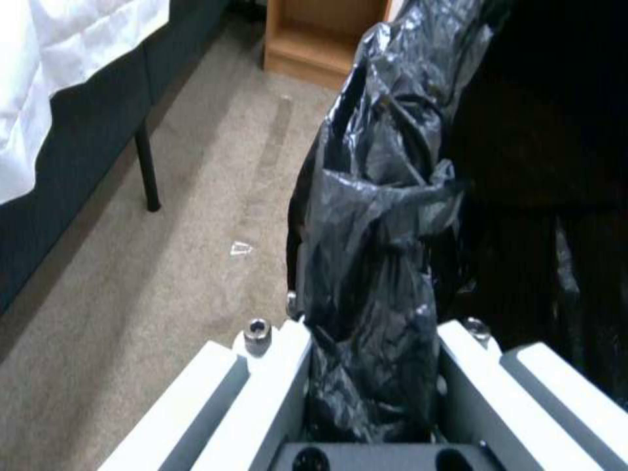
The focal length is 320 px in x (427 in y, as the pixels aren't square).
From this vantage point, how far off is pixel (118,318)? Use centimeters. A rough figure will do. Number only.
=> 56
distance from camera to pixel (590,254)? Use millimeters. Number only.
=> 187
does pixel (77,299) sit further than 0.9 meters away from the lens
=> no
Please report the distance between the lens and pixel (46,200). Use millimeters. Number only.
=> 361
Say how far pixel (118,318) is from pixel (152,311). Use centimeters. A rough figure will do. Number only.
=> 5
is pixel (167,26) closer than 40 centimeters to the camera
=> no
